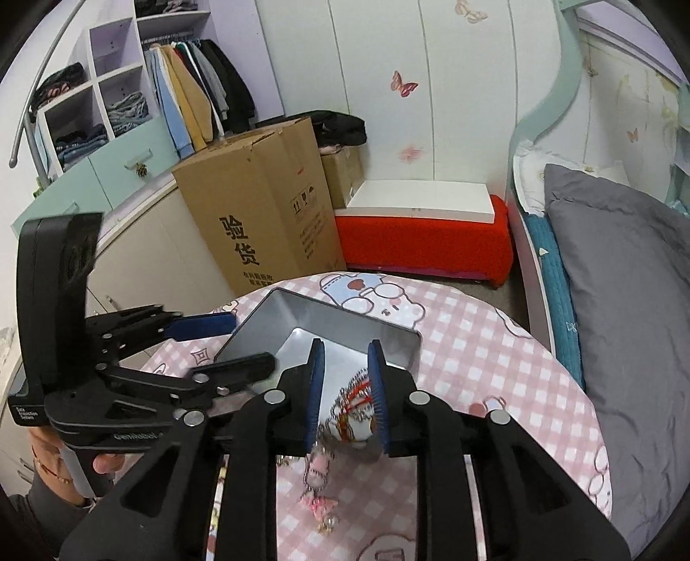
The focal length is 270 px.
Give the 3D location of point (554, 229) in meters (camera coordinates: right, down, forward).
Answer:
(0.722, -0.177, 0.695)

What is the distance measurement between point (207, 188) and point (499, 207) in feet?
3.940

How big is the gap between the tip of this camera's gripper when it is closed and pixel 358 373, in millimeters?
118

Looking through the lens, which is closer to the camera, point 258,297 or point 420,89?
point 258,297

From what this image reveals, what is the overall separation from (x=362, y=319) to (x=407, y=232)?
926 millimetres

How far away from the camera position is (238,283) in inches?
43.71

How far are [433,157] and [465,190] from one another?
224 mm

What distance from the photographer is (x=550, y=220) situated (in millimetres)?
731

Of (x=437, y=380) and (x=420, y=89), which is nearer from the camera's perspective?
(x=437, y=380)

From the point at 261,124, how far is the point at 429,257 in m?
1.071

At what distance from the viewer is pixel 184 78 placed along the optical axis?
2.310 ft

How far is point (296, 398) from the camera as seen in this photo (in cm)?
8.2

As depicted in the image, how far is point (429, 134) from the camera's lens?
1.060 m

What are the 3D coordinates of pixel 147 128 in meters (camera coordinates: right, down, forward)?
(-0.765, -0.596, 0.698)

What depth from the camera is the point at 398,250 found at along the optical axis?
114.3 centimetres

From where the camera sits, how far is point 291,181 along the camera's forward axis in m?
0.779

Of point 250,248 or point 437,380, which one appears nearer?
point 437,380

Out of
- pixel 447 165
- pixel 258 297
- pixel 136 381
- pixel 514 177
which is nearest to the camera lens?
pixel 136 381

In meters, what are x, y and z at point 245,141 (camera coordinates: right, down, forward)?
(-0.296, -0.420, 0.685)

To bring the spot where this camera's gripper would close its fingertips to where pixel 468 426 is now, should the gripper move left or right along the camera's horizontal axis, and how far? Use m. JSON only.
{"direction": "right", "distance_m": 0.036}

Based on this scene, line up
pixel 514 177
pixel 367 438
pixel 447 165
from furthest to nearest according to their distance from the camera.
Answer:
pixel 447 165 → pixel 514 177 → pixel 367 438

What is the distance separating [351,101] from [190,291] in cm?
111.4

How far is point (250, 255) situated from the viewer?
93.6 centimetres

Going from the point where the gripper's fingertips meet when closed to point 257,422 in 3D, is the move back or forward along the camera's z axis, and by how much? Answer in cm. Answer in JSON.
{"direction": "back", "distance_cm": 6.3}

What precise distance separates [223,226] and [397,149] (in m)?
0.871

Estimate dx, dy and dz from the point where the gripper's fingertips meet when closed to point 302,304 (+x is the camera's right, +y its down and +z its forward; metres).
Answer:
(-0.038, -0.016, 0.108)
